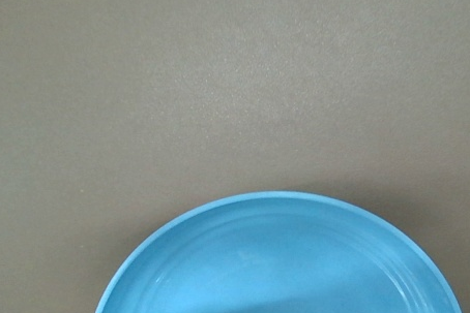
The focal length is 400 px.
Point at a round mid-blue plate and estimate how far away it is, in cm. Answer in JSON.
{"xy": [309, 272], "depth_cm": 21.6}
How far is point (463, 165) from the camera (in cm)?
21.4
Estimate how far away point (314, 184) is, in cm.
21.6
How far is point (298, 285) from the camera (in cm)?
21.7
